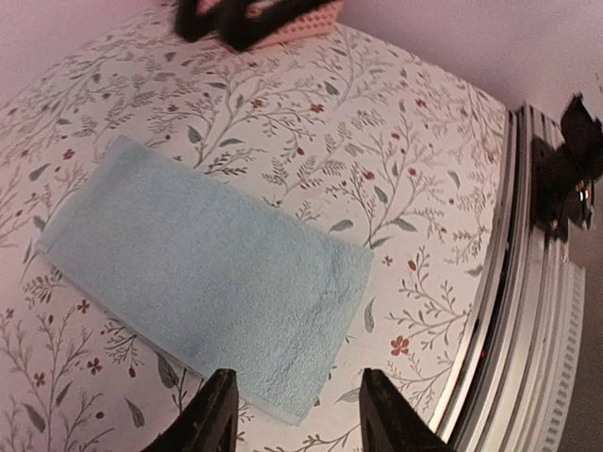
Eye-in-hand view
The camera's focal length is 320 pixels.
lateral correction for the light blue terry towel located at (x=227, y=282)	left
the light blue terry towel camera distance	26.5 cm
